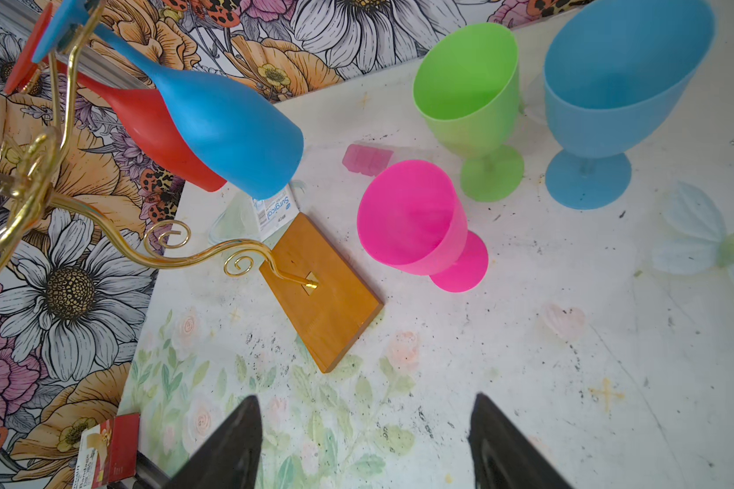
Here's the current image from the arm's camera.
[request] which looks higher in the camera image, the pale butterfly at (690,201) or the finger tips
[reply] the pale butterfly at (690,201)
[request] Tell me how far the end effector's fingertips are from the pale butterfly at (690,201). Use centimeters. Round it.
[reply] approx. 36 centimeters
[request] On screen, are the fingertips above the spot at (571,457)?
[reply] yes
